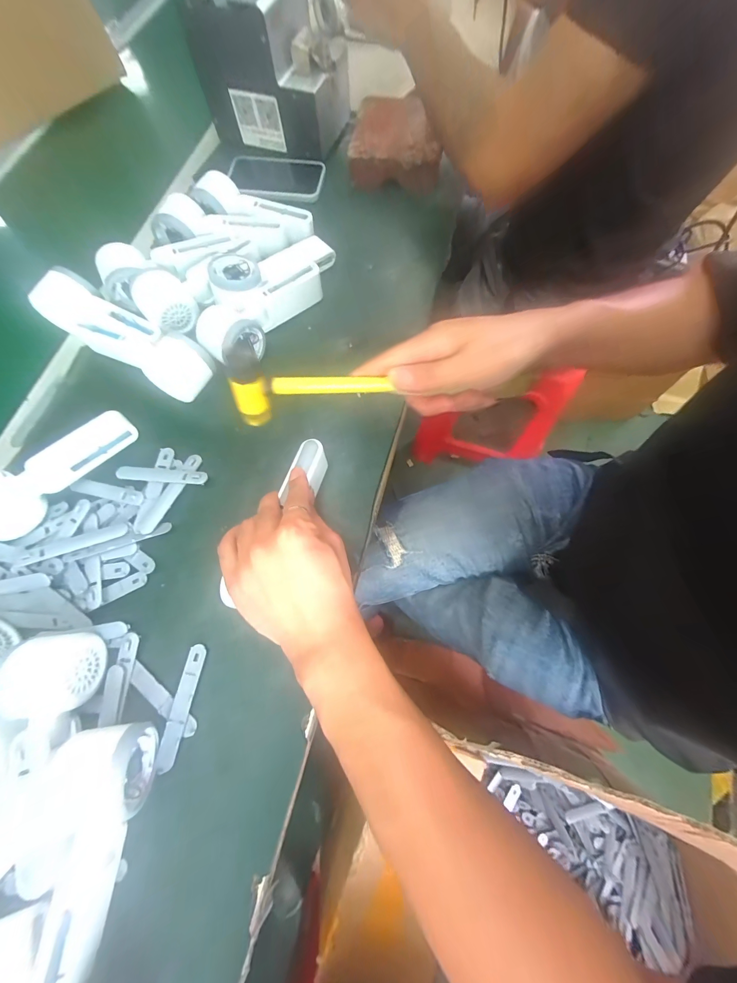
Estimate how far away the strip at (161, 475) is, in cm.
35.6
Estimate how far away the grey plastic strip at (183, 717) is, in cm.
29.2
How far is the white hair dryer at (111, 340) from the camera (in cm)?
39.0
